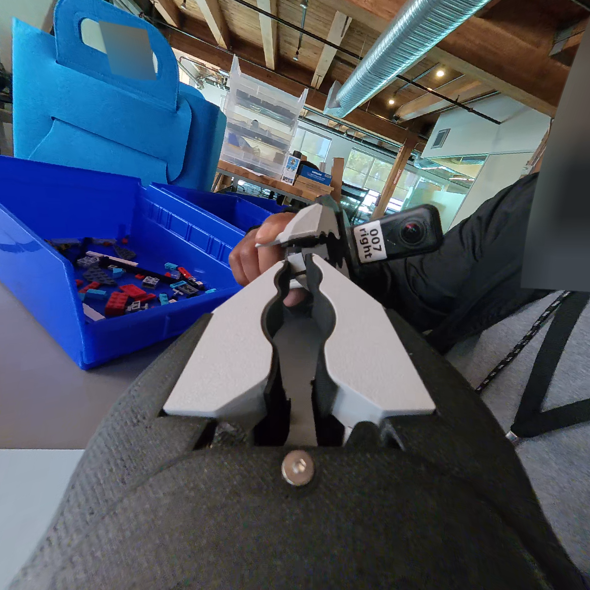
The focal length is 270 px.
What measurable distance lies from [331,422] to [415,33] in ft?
11.59

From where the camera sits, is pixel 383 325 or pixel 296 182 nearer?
pixel 383 325

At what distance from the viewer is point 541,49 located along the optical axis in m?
3.00

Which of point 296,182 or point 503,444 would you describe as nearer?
point 503,444

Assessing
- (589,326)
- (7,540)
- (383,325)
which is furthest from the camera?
(589,326)

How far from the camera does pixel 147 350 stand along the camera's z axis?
0.859 feet

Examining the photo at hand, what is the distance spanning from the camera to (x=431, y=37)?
2.38 metres

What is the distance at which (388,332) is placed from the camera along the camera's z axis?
8.6cm

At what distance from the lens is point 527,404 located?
0.857 feet

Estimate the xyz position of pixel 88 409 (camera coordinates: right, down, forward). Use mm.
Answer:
(-148, 82, 195)

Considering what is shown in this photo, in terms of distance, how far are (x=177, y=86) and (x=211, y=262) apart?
320mm

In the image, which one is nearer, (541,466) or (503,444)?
(503,444)

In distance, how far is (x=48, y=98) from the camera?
437 millimetres

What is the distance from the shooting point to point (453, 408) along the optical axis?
65mm

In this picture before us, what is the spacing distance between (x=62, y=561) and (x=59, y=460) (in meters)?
0.17

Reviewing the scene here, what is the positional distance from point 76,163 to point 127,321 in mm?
446

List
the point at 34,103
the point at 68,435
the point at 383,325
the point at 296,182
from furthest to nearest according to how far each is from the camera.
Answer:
1. the point at 296,182
2. the point at 34,103
3. the point at 68,435
4. the point at 383,325

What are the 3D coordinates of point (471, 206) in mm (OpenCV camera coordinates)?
(3159, -1573, 4652)

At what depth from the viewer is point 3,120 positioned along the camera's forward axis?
9.910 ft

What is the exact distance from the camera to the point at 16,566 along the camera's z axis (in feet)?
0.41

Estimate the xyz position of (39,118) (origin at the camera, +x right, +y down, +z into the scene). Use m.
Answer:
(-0.433, -0.300, 0.449)

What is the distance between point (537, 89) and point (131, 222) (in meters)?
4.91

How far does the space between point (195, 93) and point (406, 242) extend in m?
0.66
